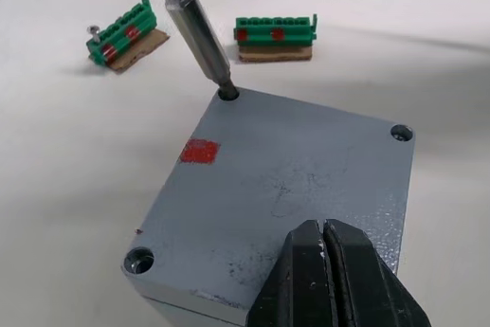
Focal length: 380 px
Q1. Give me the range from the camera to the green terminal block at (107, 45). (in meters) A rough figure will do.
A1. 0.20 m

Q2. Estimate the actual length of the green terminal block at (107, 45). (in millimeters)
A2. 46 mm

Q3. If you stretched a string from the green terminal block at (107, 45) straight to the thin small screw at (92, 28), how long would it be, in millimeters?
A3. 11 mm

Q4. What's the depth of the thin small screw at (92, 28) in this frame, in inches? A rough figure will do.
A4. 8 in

